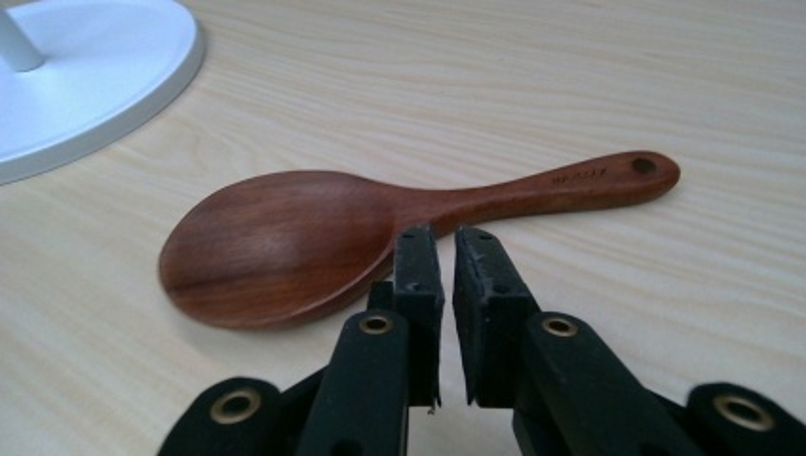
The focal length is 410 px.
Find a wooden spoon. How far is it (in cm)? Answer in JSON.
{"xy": [276, 253], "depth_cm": 15.7}
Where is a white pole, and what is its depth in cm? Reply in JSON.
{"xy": [21, 54], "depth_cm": 25.3}
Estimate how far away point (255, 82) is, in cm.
25.6
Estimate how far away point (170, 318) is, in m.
0.16
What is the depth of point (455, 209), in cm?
16.8
